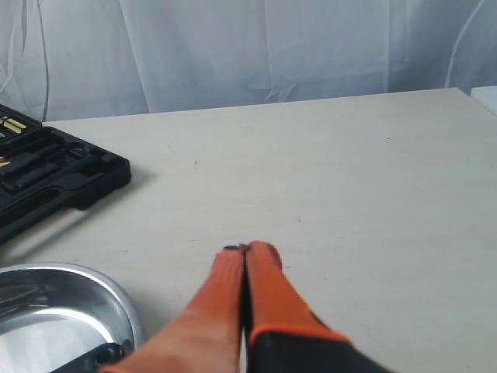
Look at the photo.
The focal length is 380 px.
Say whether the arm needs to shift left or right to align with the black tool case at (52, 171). Left
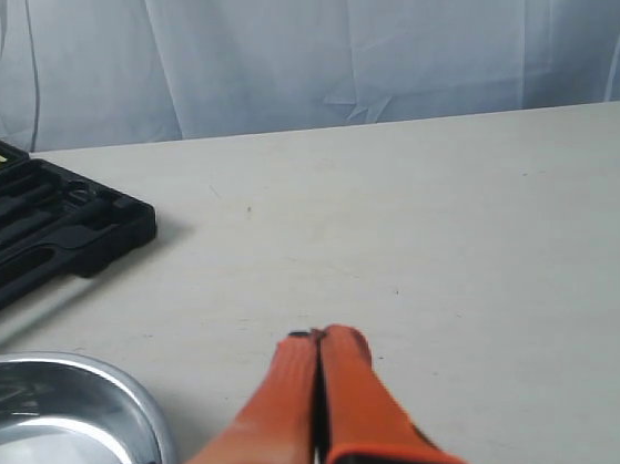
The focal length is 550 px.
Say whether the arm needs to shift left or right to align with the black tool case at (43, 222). Left
